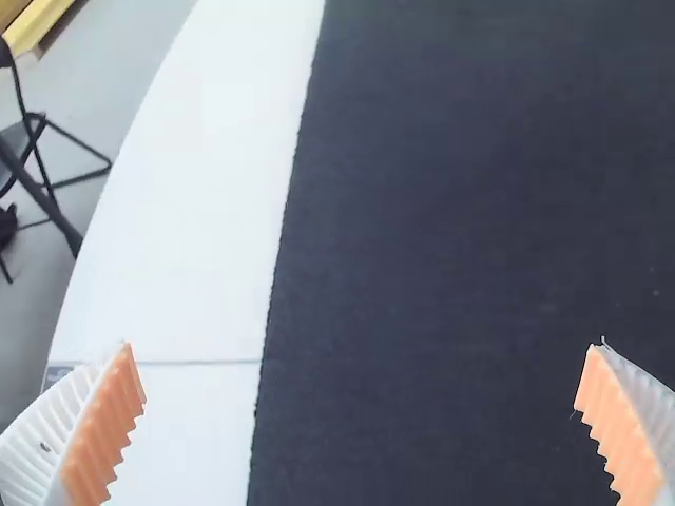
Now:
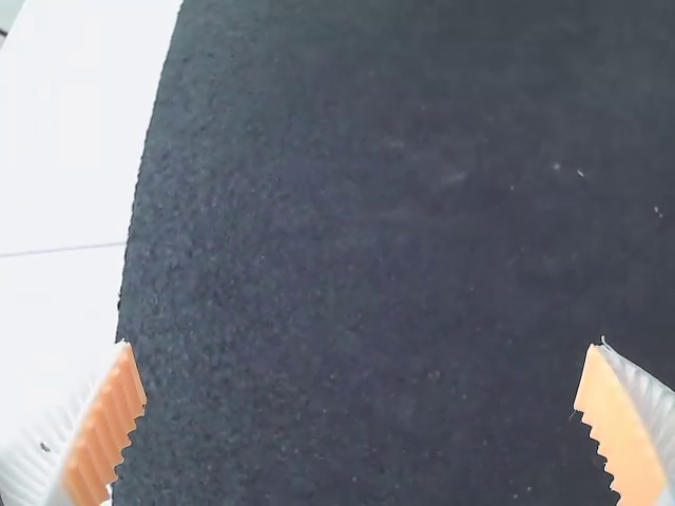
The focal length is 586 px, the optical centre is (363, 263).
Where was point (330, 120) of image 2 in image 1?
[441, 259]
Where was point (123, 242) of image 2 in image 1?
[254, 363]
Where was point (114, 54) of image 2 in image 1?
[234, 189]
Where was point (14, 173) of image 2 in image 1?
[137, 292]
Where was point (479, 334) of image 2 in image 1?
[570, 437]
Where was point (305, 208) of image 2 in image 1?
[422, 336]
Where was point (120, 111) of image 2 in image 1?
[245, 244]
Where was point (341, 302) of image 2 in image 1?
[453, 415]
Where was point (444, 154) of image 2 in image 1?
[540, 286]
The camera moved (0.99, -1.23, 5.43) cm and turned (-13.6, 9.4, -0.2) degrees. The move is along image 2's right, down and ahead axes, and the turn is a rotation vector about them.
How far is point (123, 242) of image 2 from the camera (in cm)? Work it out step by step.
Same point in image 1: (254, 363)
Lens distortion: too large to triangulate
Estimated depth ≈ 37.9 cm
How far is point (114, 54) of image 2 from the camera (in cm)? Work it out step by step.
Same point in image 1: (234, 189)
Lens distortion: too large to triangulate
Estimated depth ≈ 45.6 cm
